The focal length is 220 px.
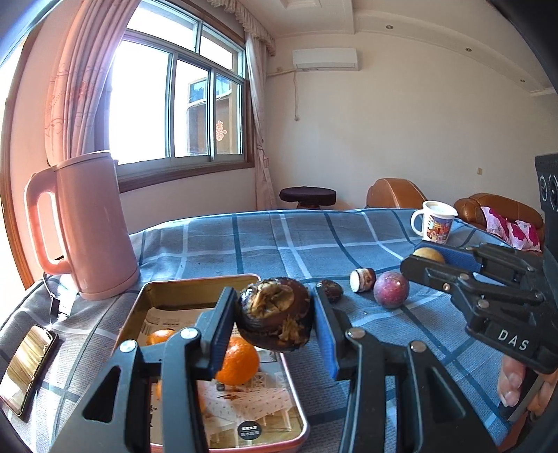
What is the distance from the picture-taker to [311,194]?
2065 millimetres

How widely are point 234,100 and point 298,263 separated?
2.314 metres

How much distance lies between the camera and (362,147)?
216.1cm

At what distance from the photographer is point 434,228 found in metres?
0.408

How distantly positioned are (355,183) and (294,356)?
2.478 m

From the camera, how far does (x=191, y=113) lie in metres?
1.435

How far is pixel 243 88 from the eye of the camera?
194.6 cm

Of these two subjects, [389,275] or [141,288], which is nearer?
[389,275]

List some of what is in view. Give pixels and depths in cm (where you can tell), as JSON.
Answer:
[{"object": "purple passion fruit", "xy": [391, 289], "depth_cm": 22.9}, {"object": "phone", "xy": [29, 365]}, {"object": "small dark fruit", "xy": [330, 289]}, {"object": "pink kettle", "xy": [93, 222], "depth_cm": 23.8}, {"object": "open tin tray", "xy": [203, 281], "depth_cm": 24.5}]

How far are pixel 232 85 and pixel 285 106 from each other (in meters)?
0.715

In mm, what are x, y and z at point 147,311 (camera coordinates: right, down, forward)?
(-158, 91, 223)

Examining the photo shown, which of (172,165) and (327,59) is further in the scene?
(327,59)

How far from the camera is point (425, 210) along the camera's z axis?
0.424 meters

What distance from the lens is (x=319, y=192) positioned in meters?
2.141

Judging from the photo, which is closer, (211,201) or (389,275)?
(389,275)

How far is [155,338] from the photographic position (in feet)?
0.536

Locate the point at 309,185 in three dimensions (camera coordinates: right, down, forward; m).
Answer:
(0.447, -0.648, 2.535)

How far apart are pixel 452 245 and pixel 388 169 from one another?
2.110 metres
